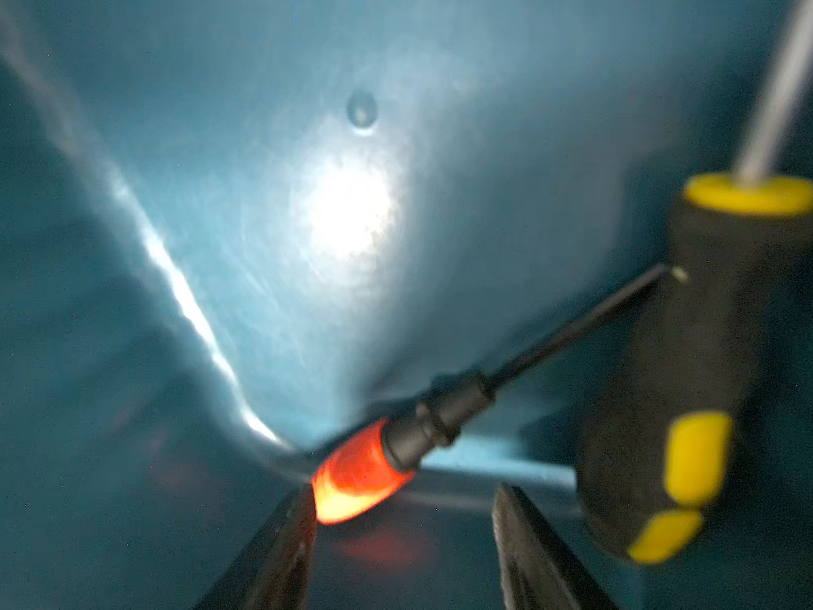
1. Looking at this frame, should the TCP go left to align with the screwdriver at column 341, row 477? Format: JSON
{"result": true}
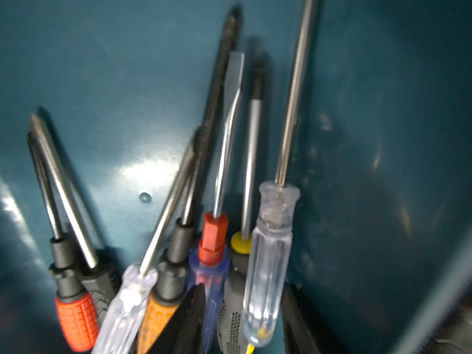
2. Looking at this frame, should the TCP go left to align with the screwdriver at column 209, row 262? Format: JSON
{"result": true}
